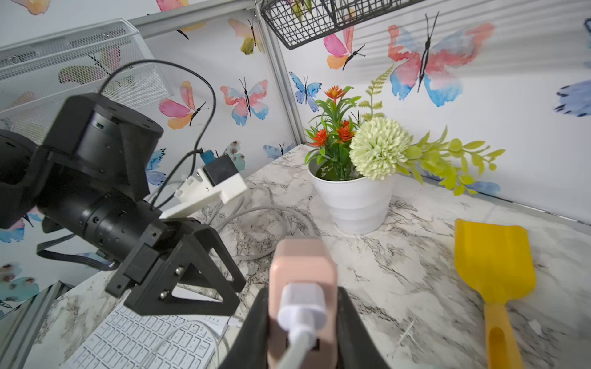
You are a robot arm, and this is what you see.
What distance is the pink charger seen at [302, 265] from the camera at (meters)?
about 0.076 meters
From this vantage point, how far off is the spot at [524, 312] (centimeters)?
about 20.7 centimeters
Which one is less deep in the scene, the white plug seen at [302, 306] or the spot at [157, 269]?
the white plug seen at [302, 306]
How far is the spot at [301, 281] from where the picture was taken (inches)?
about 3.0 inches
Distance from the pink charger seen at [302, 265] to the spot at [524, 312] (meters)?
about 0.279 meters
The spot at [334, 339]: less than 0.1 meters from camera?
yes
